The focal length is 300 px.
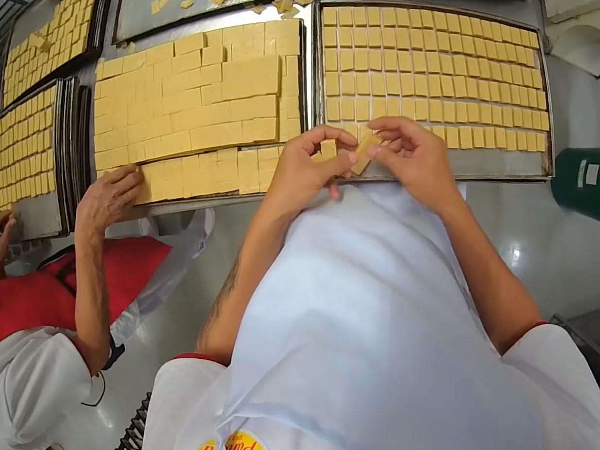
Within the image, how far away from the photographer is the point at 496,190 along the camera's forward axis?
4.049 ft

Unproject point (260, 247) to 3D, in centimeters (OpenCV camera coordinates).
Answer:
(-4.7, 2.7, 35.2)

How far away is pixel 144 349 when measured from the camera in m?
1.524

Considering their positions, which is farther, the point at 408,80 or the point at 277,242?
the point at 408,80

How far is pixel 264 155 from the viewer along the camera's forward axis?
0.485 metres

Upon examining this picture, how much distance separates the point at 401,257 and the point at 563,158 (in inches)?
56.95

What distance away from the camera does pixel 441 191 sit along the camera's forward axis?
1.062ft

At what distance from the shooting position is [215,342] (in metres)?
0.348

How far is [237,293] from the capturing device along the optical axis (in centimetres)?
35.3

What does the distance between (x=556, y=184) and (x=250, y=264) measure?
5.338 ft

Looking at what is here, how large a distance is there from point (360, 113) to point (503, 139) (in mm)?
257

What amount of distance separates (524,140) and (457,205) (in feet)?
0.863

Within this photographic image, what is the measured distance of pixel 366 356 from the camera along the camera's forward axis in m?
0.201

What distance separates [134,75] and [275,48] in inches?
10.51

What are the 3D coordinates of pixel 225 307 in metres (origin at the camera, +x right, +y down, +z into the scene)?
(-0.095, 0.101, 0.356)

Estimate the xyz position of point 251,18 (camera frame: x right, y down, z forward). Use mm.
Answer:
(-104, -369, 444)

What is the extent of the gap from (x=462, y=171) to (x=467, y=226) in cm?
17.9

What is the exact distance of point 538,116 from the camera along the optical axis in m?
0.400

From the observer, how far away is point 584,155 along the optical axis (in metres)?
0.896

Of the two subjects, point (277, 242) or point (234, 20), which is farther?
point (234, 20)
